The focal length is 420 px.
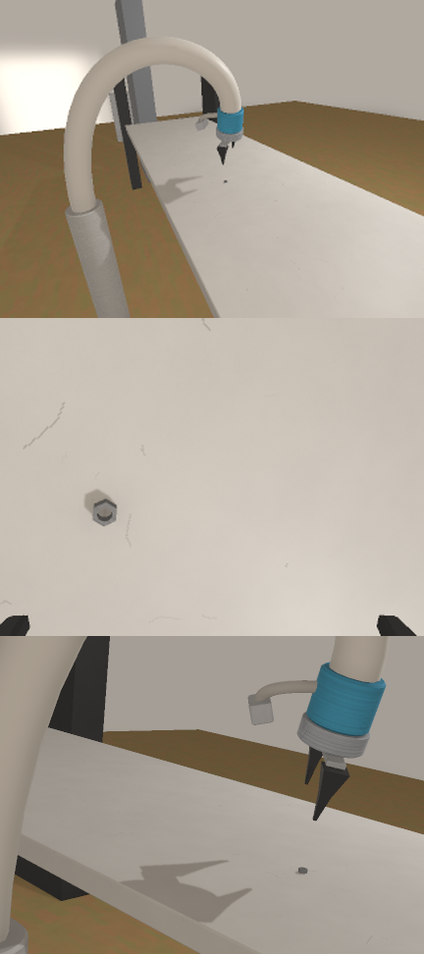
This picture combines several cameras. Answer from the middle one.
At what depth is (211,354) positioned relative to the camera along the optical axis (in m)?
0.175

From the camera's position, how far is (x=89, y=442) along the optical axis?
0.174m

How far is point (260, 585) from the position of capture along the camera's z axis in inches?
8.52

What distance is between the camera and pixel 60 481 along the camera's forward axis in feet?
0.578

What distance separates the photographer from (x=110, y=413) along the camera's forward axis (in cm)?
17.2

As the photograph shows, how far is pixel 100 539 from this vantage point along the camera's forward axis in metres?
0.188

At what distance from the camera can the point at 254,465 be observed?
0.640 feet

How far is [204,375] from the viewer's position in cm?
17.7

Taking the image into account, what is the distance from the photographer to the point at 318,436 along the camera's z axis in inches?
7.82
